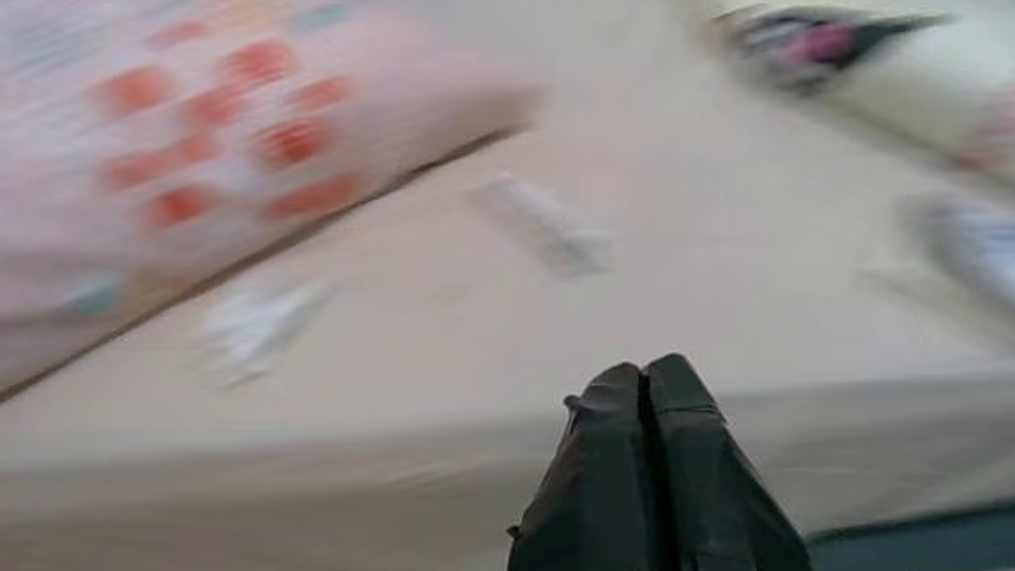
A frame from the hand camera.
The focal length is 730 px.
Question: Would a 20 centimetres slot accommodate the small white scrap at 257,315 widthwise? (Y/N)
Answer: Y.

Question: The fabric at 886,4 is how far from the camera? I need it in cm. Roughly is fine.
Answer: 76 centimetres.

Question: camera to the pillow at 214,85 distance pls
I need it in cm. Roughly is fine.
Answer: 49 centimetres.

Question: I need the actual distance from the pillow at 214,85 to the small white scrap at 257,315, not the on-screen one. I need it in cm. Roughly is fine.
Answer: 16 centimetres.

